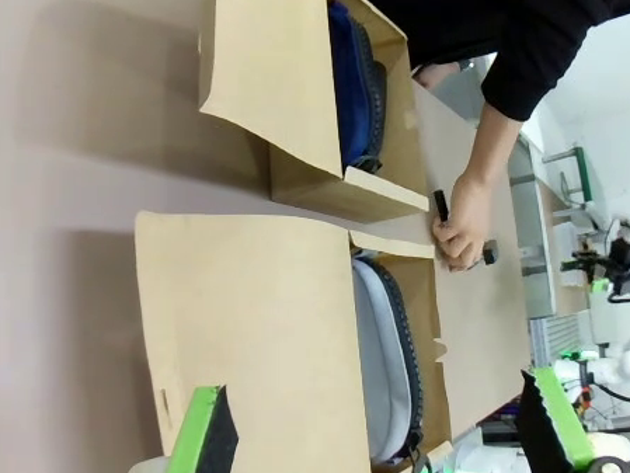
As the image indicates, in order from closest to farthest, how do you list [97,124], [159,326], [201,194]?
[159,326] < [97,124] < [201,194]

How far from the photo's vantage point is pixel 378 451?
46.4 centimetres

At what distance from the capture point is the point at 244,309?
33.7cm

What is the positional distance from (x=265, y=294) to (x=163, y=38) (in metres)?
0.247

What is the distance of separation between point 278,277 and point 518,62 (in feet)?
1.574

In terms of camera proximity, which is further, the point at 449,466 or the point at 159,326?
the point at 449,466

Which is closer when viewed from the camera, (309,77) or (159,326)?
(159,326)

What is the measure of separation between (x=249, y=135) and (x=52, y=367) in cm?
28.7

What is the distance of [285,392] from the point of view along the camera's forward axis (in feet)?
1.135

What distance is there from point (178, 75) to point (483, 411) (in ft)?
2.458

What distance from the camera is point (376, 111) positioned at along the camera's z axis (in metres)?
0.531

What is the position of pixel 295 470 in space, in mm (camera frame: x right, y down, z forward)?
(-16, 165, 334)

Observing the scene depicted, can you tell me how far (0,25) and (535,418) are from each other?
39.0 centimetres

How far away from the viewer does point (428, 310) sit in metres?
0.597

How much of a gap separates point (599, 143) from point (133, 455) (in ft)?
11.069

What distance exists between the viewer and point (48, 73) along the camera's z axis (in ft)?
1.072

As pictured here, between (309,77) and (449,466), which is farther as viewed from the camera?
(449,466)

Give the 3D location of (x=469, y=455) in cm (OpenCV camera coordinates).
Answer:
(34.9, 50.1, 105.3)

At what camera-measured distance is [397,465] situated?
1.559 feet

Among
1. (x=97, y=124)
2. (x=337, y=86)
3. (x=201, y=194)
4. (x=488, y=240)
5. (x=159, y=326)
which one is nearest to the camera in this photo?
(x=159, y=326)

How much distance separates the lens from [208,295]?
0.320m

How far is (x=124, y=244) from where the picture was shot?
1.191 ft

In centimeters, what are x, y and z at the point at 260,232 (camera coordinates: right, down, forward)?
(-3.9, -0.3, 36.2)
